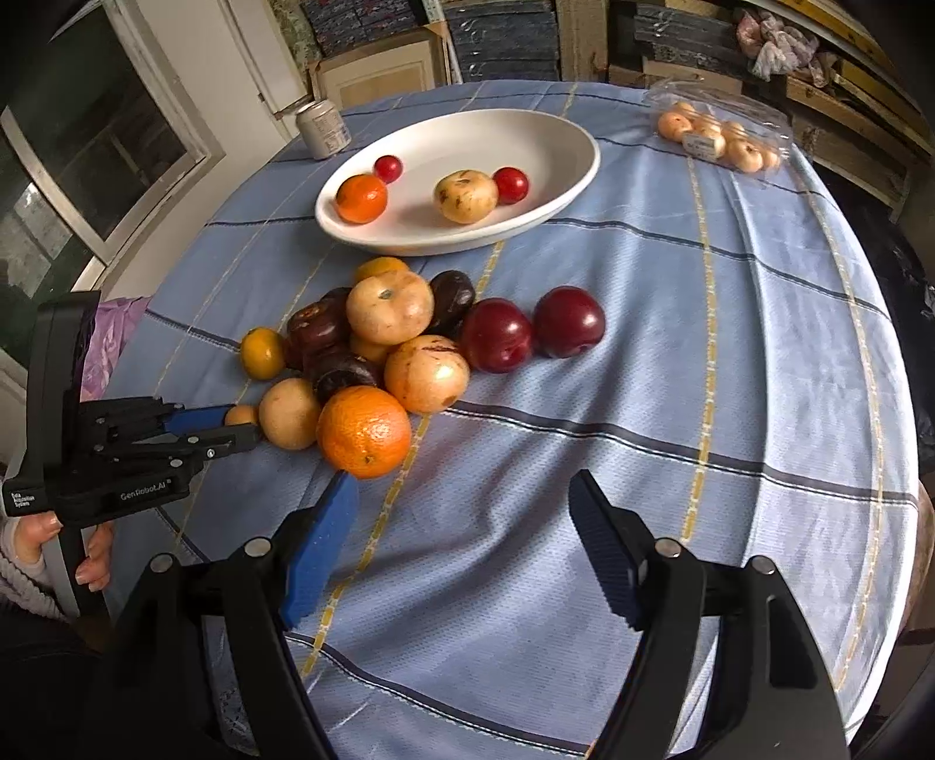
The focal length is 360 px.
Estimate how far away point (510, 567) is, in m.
0.15
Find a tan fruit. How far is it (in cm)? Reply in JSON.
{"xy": [391, 307], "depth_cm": 17.2}
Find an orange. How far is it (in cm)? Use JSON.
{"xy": [365, 431], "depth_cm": 15.9}
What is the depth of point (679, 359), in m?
0.18
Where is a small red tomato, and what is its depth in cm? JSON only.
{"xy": [511, 180], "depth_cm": 23.7}
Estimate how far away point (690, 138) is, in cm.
25.4
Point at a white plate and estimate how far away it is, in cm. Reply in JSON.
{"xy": [560, 159], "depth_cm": 27.2}
